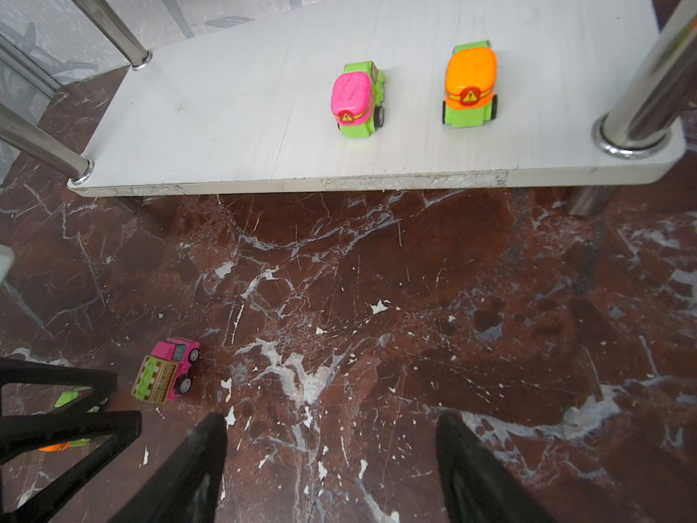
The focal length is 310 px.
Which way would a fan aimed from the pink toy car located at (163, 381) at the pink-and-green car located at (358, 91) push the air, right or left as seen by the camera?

right

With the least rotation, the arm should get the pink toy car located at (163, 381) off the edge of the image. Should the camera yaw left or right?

right

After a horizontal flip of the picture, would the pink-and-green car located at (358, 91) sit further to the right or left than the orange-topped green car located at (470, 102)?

right

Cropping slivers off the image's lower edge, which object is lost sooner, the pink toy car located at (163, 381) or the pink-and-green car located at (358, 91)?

the pink toy car

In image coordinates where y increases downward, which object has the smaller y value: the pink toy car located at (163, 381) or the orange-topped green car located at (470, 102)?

the orange-topped green car

